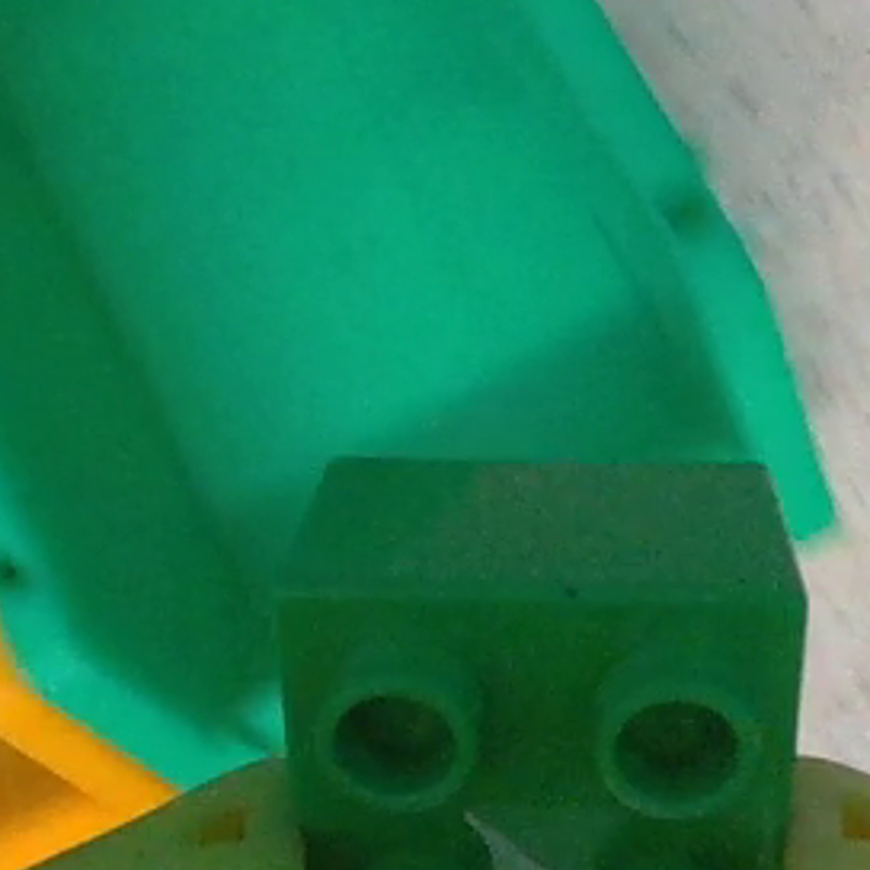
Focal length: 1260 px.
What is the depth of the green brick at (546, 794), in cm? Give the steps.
Physical span ~ 3.1 cm
Edge pixels: (292, 794), (791, 794)
Span in pixels = 791 - 292 = 499 px
Distance from the camera = focal length * physical span / span in pixels = 1260 * 3.1 / 499 = 7.8 cm
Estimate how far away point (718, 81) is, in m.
0.255
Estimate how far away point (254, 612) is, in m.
0.250
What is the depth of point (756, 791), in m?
0.078
